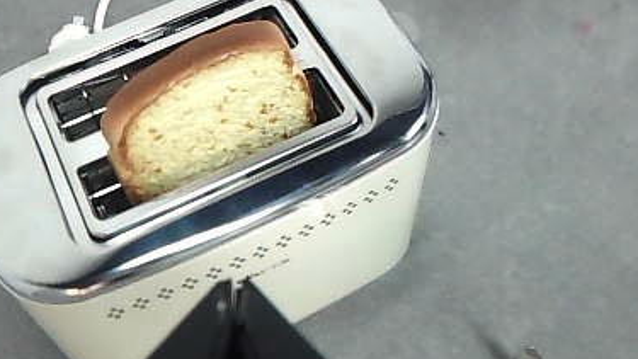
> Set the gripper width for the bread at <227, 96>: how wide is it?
6.2 cm
